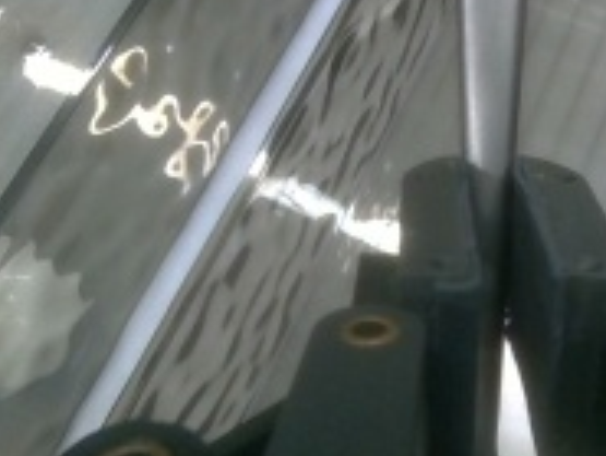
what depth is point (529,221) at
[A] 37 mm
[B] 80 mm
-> [B]
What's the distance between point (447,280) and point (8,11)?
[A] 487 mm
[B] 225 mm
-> [B]
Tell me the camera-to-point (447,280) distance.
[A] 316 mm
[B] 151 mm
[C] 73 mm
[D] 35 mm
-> [C]
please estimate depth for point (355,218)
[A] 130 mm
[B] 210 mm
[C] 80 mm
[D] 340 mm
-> [B]
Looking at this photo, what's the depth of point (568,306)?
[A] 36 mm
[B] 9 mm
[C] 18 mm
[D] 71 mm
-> [D]
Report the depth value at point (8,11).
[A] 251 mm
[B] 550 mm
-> [A]
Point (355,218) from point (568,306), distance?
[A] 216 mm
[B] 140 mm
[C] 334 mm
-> [B]
